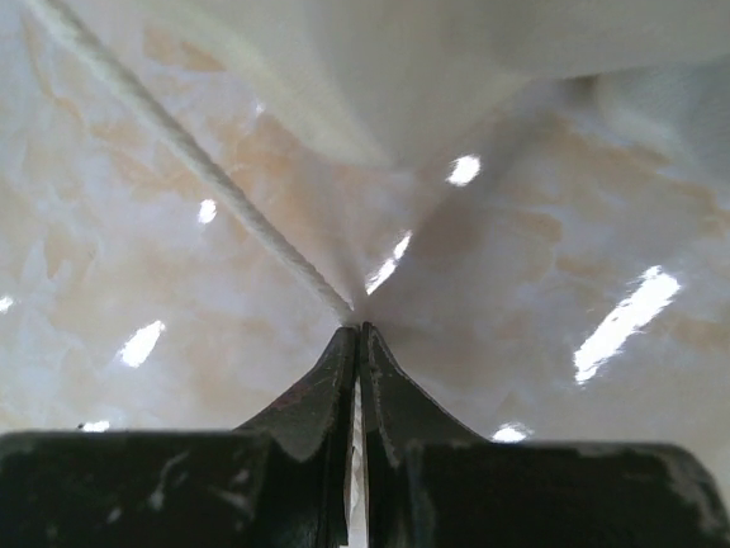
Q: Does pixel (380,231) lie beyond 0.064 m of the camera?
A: yes
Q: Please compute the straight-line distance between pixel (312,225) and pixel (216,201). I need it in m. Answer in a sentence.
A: I get 0.032 m.
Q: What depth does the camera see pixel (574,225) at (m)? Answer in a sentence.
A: That's 0.128 m.
